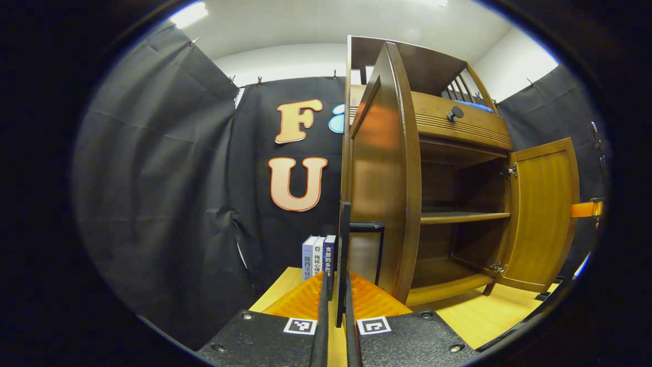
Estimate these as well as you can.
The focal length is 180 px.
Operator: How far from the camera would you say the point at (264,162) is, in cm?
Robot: 92.4 cm
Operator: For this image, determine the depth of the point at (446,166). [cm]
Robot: 69.2 cm
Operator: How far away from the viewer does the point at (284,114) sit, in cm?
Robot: 94.0 cm
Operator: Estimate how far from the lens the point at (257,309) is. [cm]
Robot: 40.4 cm
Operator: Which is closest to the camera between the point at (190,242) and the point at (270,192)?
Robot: the point at (190,242)
